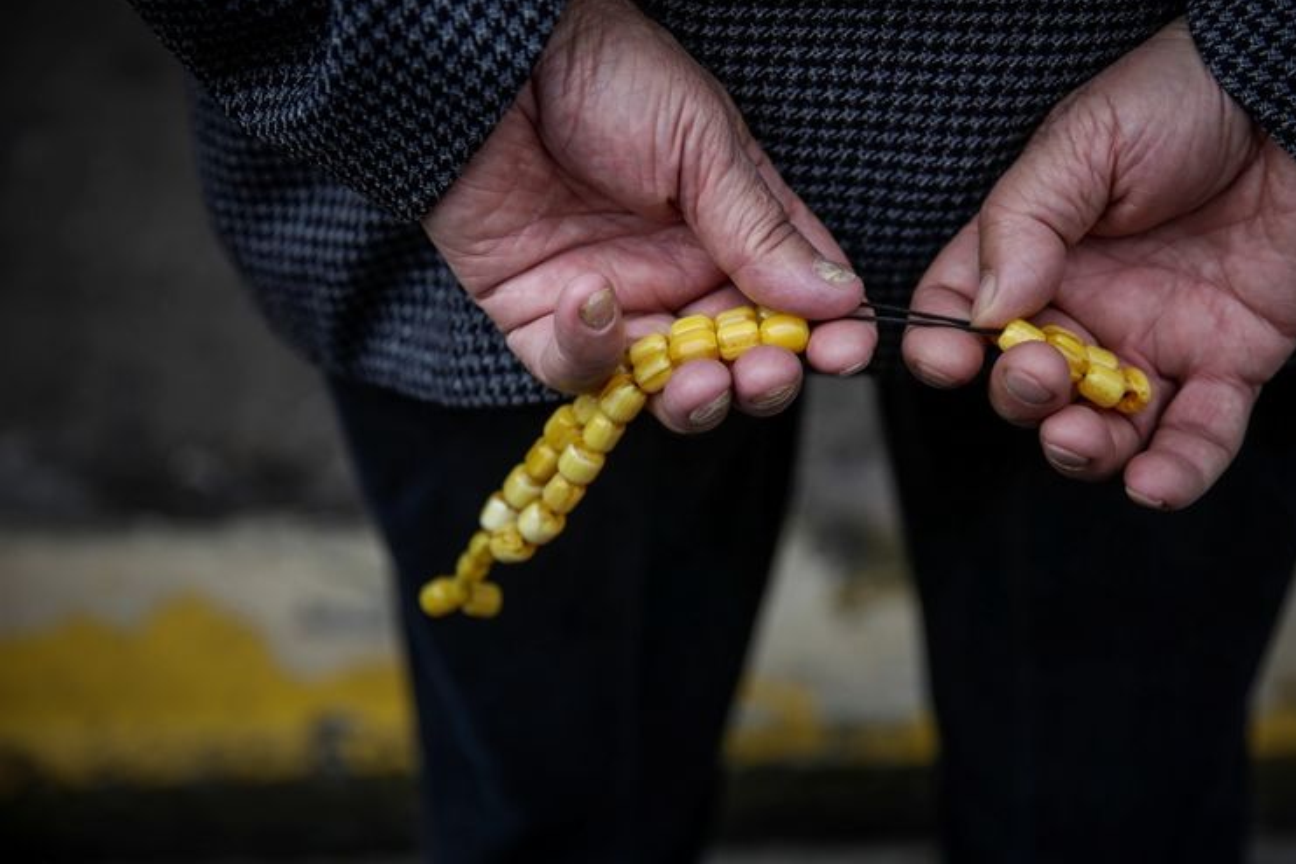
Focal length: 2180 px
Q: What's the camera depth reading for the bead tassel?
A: 22.8 in
